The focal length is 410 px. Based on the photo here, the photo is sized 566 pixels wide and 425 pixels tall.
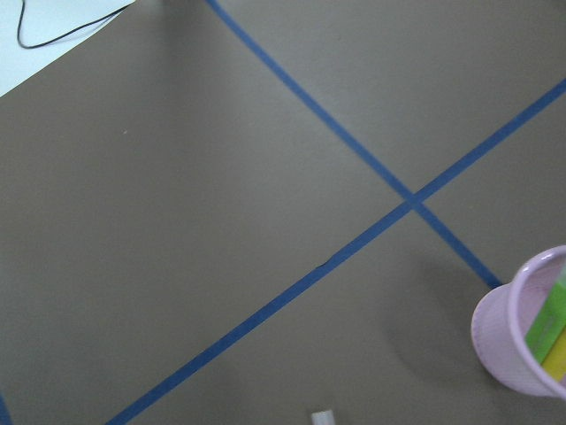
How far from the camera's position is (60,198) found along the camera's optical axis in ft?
1.353

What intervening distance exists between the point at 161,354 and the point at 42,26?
55.7 cm

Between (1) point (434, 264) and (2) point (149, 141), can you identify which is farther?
(2) point (149, 141)

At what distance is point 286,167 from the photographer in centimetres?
38.8

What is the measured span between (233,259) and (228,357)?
8.3 cm

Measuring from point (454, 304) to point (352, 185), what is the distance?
0.430ft

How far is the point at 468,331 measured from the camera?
0.325m

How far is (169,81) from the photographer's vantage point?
0.436 meters

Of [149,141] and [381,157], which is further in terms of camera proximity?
[149,141]

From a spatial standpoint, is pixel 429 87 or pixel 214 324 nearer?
pixel 214 324

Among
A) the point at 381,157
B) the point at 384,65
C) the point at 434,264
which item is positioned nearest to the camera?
the point at 434,264

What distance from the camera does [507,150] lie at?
36.3 centimetres

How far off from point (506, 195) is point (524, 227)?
0.100 ft

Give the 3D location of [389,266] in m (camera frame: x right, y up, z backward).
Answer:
(0.090, -0.045, -0.348)

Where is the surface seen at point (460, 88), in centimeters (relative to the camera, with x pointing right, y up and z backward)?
(16.7, 11.9, -38.7)

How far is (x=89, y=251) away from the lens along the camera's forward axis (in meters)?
0.391

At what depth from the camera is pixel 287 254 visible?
364 mm

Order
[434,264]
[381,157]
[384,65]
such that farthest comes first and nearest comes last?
1. [384,65]
2. [381,157]
3. [434,264]

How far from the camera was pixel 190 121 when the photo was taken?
1.371 ft

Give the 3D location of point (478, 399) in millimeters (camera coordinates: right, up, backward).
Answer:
(148, -140, -310)

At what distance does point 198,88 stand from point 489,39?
0.962 ft

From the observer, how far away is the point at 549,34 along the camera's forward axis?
1.282 ft

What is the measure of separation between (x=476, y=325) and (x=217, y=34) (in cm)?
38.1
